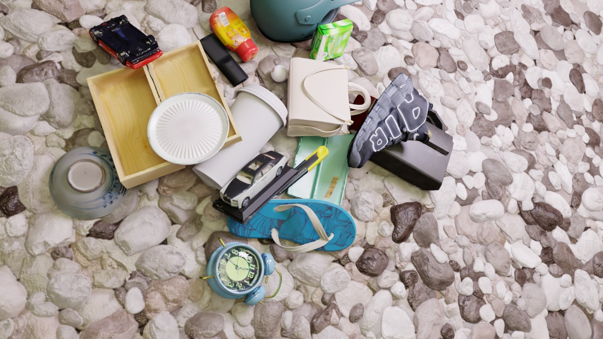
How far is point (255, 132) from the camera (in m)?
0.873
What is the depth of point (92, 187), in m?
0.816
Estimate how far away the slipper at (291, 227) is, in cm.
93.5
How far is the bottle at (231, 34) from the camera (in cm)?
104.1
